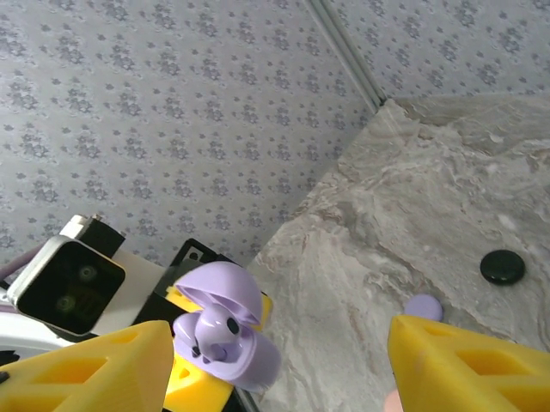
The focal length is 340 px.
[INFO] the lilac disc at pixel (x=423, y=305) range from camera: 45.2 centimeters
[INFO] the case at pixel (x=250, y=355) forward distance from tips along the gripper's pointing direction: 1.2 centimeters
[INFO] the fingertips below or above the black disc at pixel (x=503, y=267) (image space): below
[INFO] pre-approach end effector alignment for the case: 1.0 centimeters left, 2.4 centimeters down
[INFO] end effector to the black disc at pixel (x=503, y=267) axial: 27.3 centimeters
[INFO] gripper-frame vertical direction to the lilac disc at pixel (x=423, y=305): down
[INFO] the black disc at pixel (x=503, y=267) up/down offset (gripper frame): 18.0 centimeters down
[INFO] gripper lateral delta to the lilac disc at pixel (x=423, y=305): 19.7 centimeters right
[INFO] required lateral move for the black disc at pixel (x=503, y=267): right
